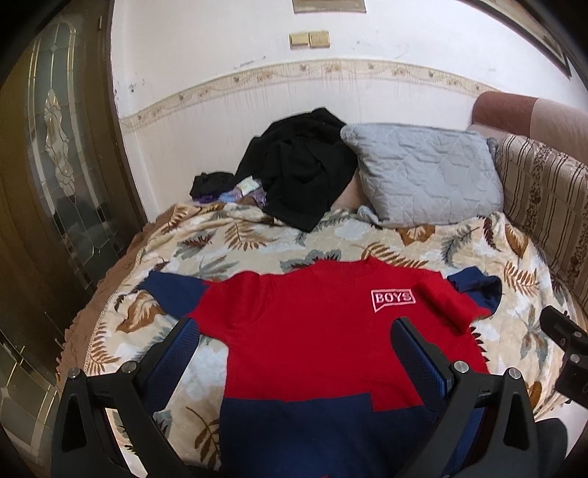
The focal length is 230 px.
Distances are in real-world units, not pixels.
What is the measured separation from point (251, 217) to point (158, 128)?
823 mm

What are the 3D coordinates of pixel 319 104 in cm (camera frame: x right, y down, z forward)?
(11.3, -64.0, 81.1)

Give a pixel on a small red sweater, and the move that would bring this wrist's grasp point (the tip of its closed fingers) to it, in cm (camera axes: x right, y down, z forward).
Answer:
(312, 331), offset (3.2, 9.0, 21.9)

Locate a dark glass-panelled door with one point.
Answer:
(55, 165)

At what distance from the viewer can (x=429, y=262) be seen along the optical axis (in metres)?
0.465

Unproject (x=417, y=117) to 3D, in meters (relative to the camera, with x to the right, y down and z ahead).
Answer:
(0.565, -0.621, 0.774)

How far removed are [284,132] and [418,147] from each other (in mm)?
494

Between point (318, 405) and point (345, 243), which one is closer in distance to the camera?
point (318, 405)

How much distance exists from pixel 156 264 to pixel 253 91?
810 millimetres

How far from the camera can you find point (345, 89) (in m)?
0.759

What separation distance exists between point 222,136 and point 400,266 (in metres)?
0.930

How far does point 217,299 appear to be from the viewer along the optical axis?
41.4 centimetres

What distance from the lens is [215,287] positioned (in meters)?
0.445

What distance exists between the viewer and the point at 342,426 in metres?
0.213

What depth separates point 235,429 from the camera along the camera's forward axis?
217 millimetres

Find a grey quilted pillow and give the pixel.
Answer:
[422,176]

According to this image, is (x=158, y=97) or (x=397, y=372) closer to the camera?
(x=397, y=372)

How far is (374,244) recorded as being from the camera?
547 mm

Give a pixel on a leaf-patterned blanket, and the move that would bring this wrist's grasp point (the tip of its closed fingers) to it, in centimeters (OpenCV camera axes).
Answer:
(228, 250), offset (-17.1, -4.3, 44.7)

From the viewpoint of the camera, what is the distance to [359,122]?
32.89 inches

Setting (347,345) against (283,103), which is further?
(283,103)
